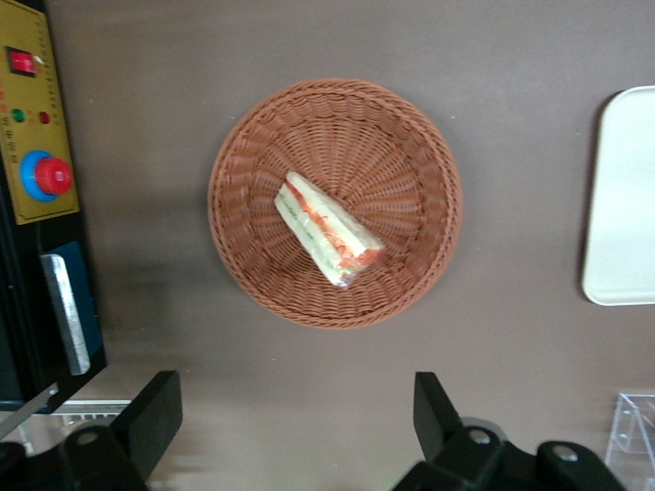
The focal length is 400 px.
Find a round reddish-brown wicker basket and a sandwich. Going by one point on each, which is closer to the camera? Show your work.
Round reddish-brown wicker basket: pixel (246, 153), depth ≈ 46.9 cm
Sandwich: pixel (328, 230), depth ≈ 42.0 cm
Comparison: 42.0 < 46.9
Closer to the camera: sandwich
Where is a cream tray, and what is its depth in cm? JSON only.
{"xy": [624, 195], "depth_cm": 47.8}
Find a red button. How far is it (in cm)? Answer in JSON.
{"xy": [42, 115], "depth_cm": 46.0}
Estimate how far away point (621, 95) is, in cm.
44.6
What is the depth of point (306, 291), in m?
0.529
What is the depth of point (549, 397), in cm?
56.9
